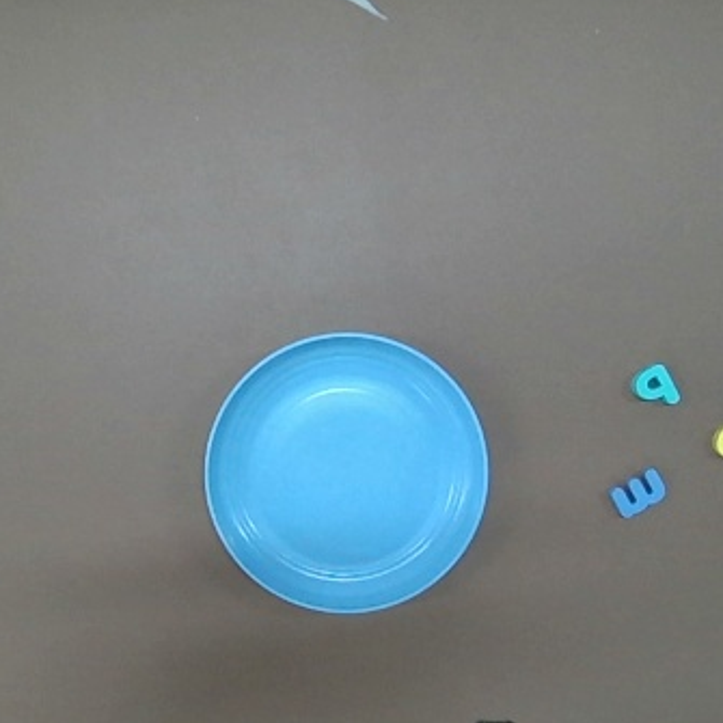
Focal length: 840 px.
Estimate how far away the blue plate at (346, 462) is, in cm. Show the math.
Physical span: about 19.5 cm
Opposite edges: (206, 473), (486, 473)
Span in pixels = 486 - 206 = 280 px
Distance from the camera = focal length * physical span / span in pixels = 840 * 19.5 / 280 = 58.5 cm
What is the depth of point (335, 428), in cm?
60.0
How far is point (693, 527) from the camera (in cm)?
60.9
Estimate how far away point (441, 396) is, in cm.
58.4
